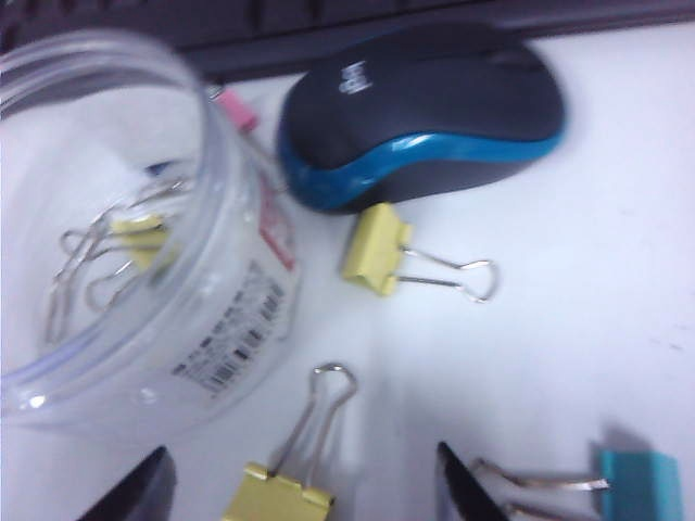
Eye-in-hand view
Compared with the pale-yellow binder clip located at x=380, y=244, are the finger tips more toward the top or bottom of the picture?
Bottom.

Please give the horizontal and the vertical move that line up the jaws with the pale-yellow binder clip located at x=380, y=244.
Right: 1.6 centimeters, up: 0.5 centimeters.

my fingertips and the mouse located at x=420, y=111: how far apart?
Around 9.9 centimeters.

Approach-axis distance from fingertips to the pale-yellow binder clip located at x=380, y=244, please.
Around 7.2 centimeters.

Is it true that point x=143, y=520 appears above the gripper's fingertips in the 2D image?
No.

